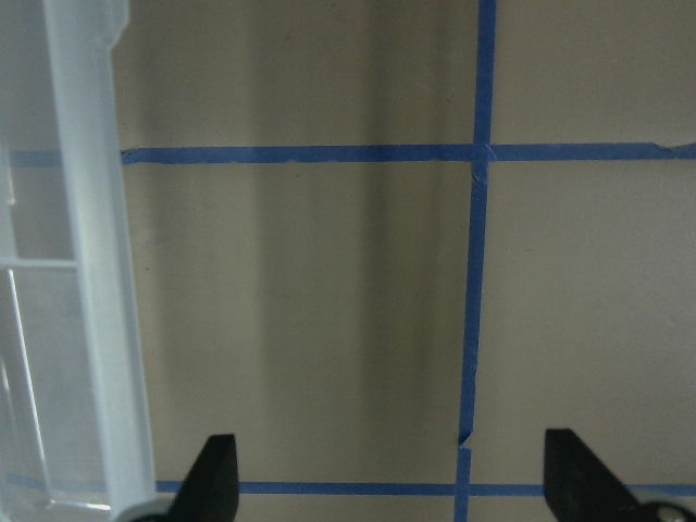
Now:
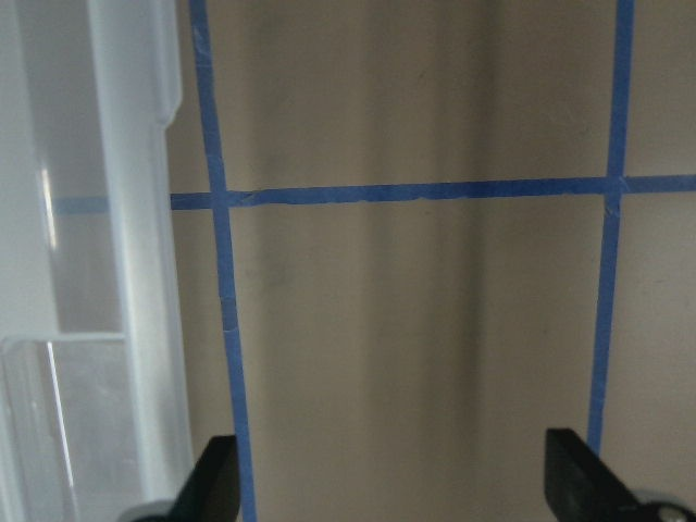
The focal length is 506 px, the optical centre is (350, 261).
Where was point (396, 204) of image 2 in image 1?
[267, 166]
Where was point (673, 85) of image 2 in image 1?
[538, 52]
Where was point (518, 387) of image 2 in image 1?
[392, 350]
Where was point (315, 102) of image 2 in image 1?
[185, 62]
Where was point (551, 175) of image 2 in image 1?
[419, 141]
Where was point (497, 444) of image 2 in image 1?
[374, 405]
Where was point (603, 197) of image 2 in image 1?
[470, 164]
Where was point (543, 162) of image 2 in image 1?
[410, 128]
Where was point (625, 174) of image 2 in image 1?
[492, 141]
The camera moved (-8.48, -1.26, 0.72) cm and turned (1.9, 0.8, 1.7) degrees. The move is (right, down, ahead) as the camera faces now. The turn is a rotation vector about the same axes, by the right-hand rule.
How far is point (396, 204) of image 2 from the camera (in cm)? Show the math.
Match in image 1: (267, 166)
Lens distortion: small
With the camera's turn undone = (267, 166) rotated by (-1.9, -0.8, -1.7) degrees = (258, 186)
Shift in x = 258 − 396 = -138 px
Pixels from centre = 258 − 350 = -92 px
Depth = (focal length × move right − pixels from centre × move ahead) ÷ shift = (506 × (-8.48) − (-92) × 0.72) ÷ (-138) = (-4290.88 − (-66.24)) ÷ (-138) = -4224.64 ÷ (-138) = 30.6 cm
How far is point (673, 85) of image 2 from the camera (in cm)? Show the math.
Match in image 1: (538, 52)
Lens distortion: small
With the camera's turn undone = (538, 52) rotated by (-1.9, -0.8, -1.7) degrees = (522, 67)
Shift in x = 522 − 673 = -151 px
Pixels from centre = 522 − 350 = 172 px
Depth = (focal length × move right − pixels from centre × move ahead) ÷ shift = (506 × (-8.48) − 172 × 0.72) ÷ (-151) = (-4290.88 − 123.84) ÷ (-151) = -4414.72 ÷ (-151) = 29.2 cm
